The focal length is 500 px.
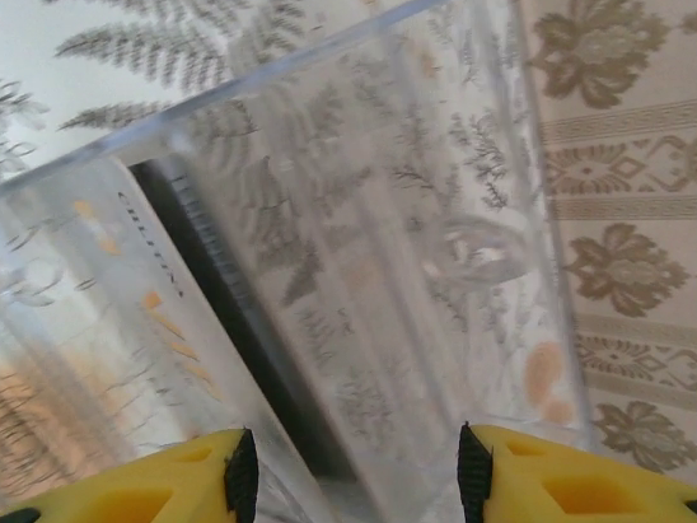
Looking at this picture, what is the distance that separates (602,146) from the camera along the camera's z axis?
0.295 metres

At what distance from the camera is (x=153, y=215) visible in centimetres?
14.2

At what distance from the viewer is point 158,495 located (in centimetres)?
7.0

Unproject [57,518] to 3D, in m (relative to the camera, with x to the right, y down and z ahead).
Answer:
(-0.036, 0.032, 0.062)

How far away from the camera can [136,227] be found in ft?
0.458

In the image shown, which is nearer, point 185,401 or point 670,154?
point 185,401

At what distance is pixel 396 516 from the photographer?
0.221 metres

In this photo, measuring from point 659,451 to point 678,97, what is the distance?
0.259 metres

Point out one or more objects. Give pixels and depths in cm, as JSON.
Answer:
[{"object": "tray", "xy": [363, 210], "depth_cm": 19.7}]

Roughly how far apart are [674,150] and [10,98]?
30.2cm

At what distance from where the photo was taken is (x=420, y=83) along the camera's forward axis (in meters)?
0.215

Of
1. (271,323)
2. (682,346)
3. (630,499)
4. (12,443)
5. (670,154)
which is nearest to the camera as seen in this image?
(630,499)

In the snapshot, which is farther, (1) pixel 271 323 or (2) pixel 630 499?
(1) pixel 271 323

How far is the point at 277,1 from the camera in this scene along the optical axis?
0.166 metres

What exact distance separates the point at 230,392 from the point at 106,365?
0.039 metres

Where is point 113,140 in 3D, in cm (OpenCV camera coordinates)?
(-6.4, -3.3, 13.5)

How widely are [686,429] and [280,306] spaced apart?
12.86 inches

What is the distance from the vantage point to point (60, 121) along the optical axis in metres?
0.126
